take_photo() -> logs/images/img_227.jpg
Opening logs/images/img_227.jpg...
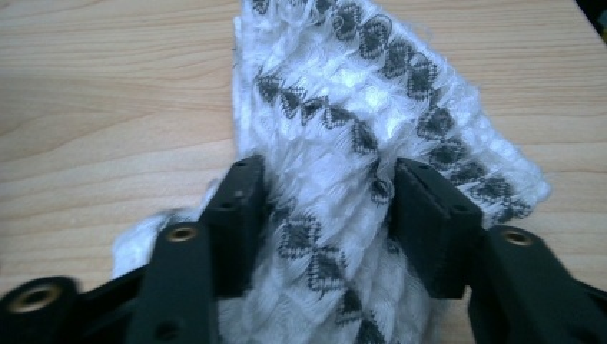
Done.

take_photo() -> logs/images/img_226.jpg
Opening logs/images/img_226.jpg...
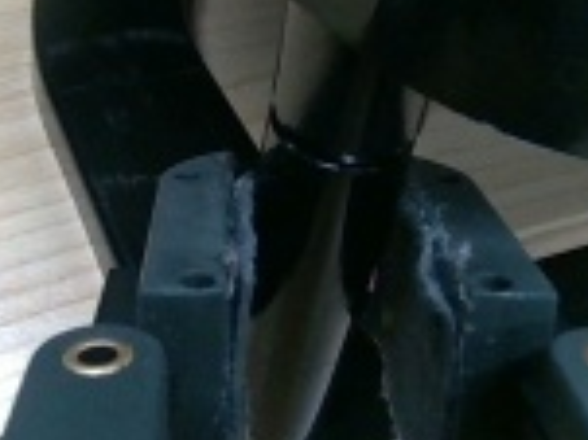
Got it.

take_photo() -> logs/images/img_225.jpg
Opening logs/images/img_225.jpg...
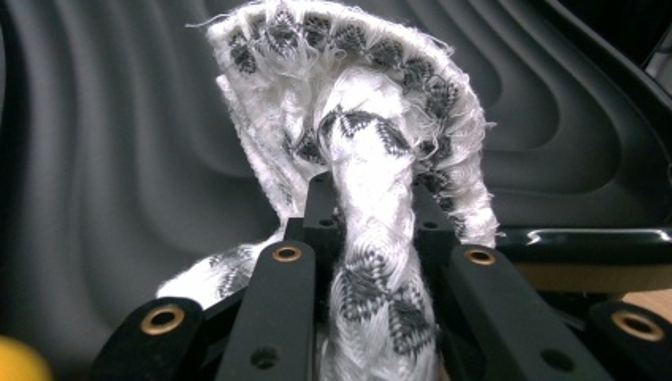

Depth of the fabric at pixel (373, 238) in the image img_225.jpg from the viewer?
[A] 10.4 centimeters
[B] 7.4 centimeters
B
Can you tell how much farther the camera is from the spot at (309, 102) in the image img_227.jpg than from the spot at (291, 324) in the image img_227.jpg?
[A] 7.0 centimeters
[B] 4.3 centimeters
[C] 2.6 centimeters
C
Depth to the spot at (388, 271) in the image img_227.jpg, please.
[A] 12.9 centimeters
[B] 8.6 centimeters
B
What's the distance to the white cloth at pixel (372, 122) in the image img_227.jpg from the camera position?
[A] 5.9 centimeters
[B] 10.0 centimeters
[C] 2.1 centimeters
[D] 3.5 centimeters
B
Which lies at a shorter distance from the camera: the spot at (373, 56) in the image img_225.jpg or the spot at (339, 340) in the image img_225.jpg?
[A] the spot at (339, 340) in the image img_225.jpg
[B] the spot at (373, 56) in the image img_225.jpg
A
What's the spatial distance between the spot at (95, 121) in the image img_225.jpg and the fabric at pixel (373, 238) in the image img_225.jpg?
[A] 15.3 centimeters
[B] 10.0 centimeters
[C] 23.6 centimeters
C
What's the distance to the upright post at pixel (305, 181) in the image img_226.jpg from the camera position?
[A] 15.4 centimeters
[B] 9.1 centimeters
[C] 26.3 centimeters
B
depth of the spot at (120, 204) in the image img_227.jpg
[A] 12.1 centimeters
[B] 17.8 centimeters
A
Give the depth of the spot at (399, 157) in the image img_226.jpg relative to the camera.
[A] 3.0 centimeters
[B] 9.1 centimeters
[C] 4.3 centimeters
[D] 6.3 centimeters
B
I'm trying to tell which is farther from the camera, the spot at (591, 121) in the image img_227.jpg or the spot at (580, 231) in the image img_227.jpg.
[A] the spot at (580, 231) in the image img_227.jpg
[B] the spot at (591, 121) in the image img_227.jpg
B
